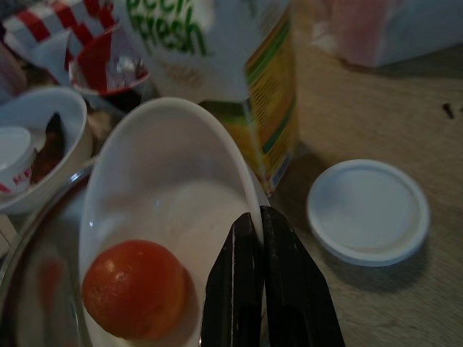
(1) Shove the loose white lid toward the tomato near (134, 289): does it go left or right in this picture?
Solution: left
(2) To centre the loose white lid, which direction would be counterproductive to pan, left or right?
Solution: left
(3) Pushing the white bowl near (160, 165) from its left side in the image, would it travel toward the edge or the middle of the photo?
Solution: the middle
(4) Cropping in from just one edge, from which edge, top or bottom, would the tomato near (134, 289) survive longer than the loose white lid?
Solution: top
